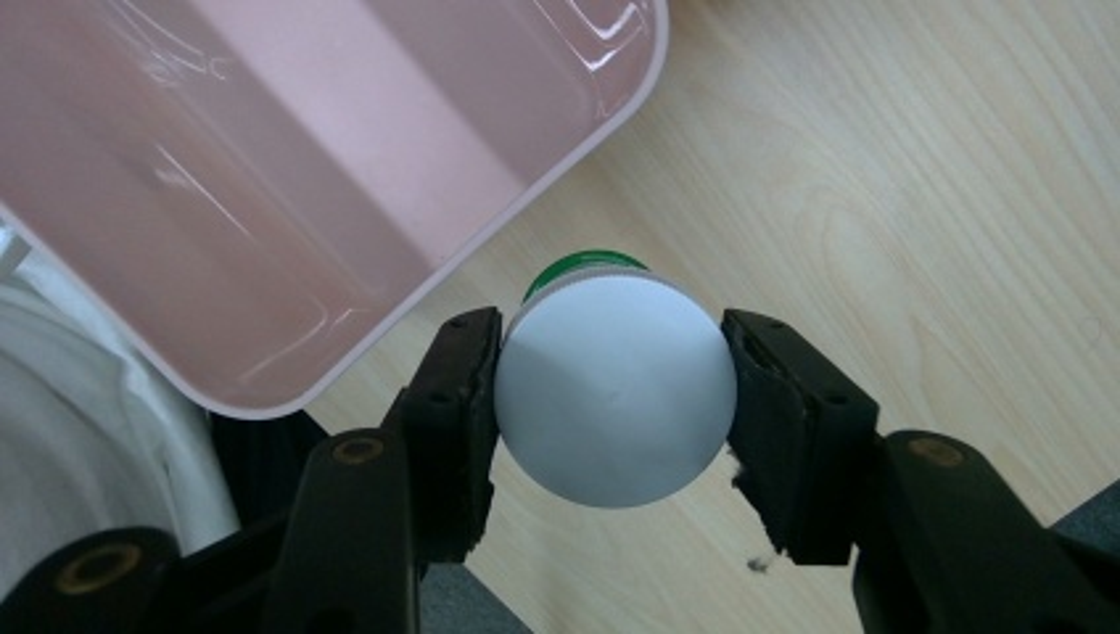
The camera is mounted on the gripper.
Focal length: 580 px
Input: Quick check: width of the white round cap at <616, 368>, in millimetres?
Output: roughly 37 millimetres
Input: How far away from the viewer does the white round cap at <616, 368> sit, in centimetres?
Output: Around 8.9 centimetres.
